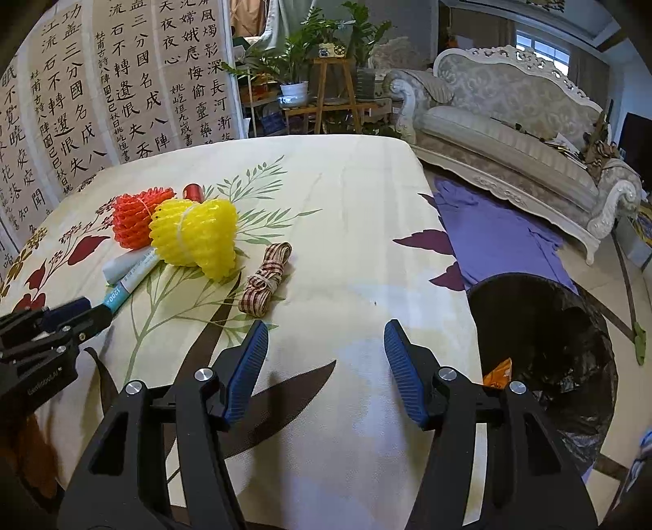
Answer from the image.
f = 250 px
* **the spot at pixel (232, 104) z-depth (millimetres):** 982
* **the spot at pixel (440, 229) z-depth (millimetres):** 198
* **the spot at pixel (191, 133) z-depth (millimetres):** 923
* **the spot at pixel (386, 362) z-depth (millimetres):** 125
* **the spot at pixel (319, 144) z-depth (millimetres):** 343
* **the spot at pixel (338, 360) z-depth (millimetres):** 128
